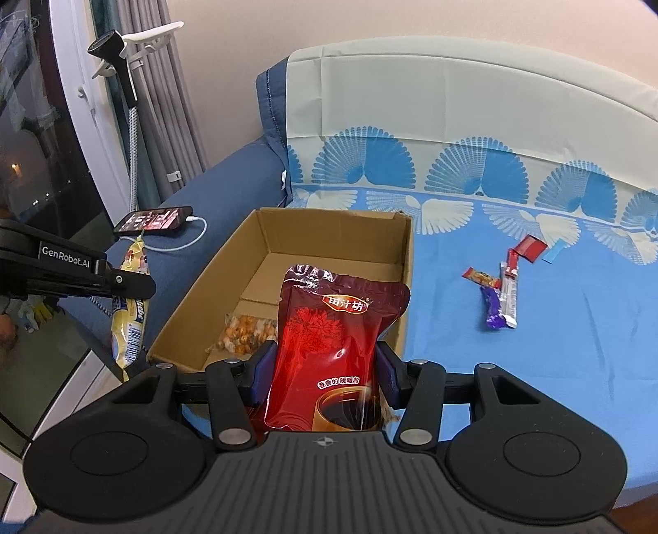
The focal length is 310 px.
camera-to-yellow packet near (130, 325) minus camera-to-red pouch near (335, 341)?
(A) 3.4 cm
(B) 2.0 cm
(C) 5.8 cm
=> (C)
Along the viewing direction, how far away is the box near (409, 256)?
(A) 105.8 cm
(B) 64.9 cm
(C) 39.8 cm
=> (C)
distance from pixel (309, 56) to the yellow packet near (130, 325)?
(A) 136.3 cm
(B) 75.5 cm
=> (B)
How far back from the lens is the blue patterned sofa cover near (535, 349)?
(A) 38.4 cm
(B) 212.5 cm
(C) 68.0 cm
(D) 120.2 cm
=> (A)
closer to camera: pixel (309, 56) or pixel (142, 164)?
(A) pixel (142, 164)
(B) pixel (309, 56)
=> (B)
